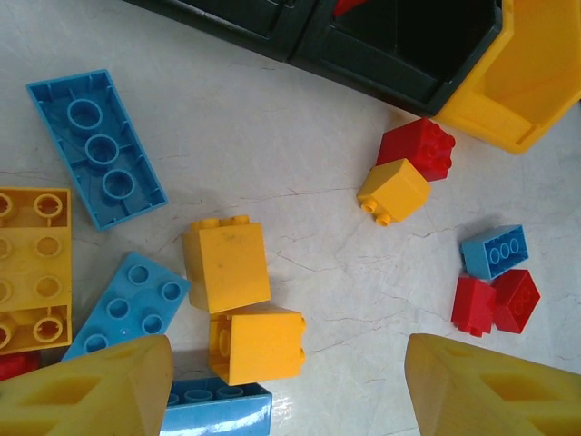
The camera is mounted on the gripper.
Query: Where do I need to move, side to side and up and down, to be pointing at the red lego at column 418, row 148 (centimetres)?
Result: 8.6 cm right, 1.2 cm up.
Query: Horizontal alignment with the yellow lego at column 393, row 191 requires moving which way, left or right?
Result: Right.
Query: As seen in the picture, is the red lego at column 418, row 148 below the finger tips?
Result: No.
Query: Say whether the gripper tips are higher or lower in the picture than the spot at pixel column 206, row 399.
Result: Higher.
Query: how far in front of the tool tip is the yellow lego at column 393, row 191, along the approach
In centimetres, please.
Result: 15.1 cm.
